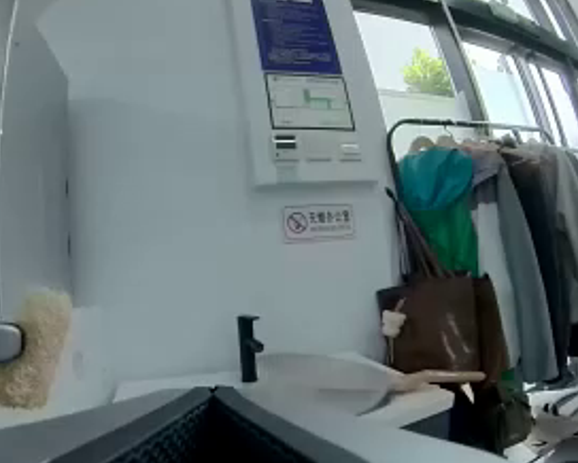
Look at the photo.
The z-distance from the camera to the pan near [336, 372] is 812 mm.
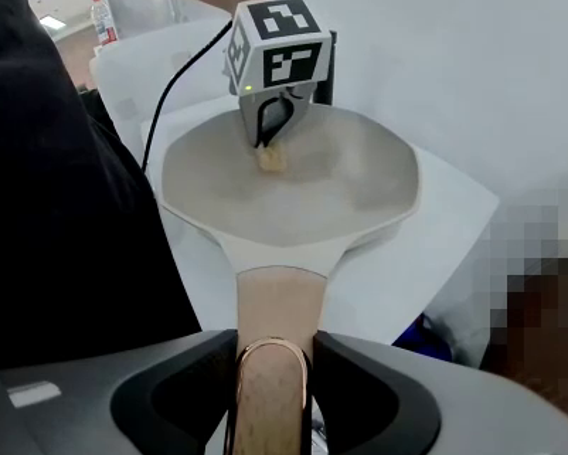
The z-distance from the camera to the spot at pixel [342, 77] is 419 mm.
